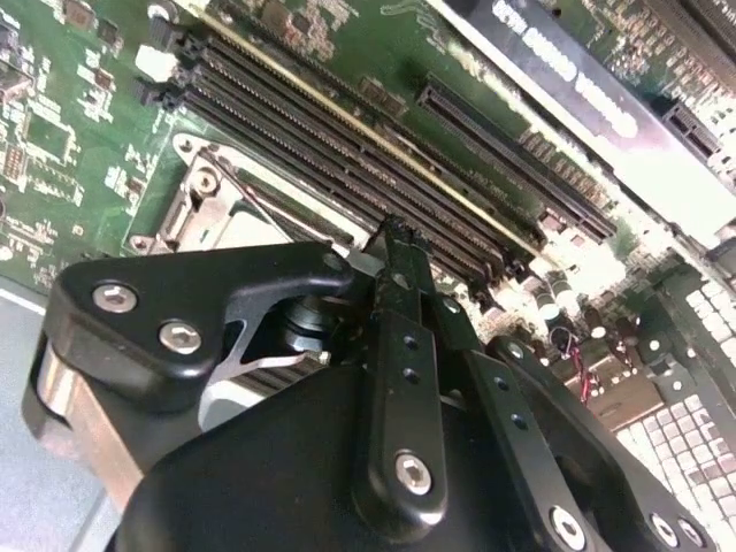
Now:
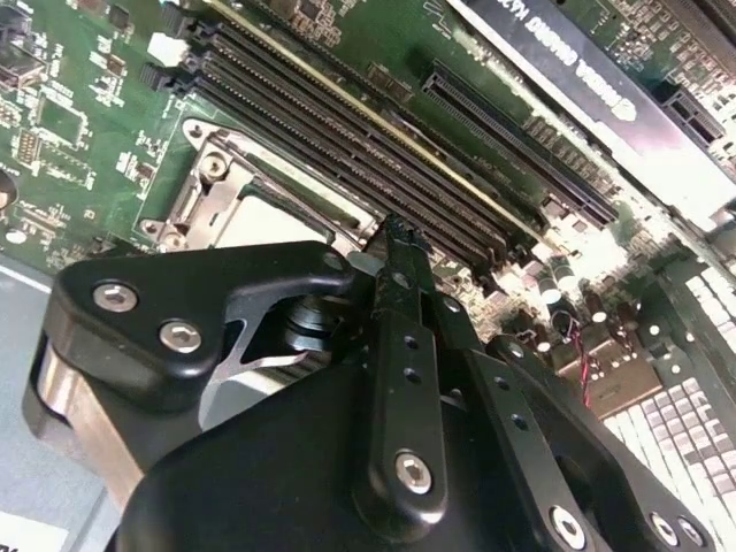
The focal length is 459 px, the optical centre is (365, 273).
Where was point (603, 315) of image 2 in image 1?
[602, 330]
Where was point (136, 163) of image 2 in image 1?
[125, 179]
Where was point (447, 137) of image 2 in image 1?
[443, 152]
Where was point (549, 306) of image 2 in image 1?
[547, 322]
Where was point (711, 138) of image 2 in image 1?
[709, 152]
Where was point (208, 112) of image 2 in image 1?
[199, 126]
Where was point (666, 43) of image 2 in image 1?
[662, 57]
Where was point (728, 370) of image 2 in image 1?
[732, 388]
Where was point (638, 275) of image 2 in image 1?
[637, 290]
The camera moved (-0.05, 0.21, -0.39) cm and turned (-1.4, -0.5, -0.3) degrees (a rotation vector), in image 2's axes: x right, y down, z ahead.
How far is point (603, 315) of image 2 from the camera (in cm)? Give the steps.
Same point in image 1: (602, 330)
Lens distortion: small
Without the rotation = (602, 330) rotated by (1.4, 0.5, 0.3) degrees = (606, 320)
Disparity in y = 320 - 315 = 5 px, too small to triangulate
Estimated depth ≈ 19.9 cm
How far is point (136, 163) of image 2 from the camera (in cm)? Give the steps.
Same point in image 1: (125, 179)
Lens distortion: small
Without the rotation = (125, 179) rotated by (1.4, 0.5, 0.3) degrees = (129, 166)
Disparity in x = 129 - 136 = -7 px, too small to triangulate
Estimated depth ≈ 18.4 cm
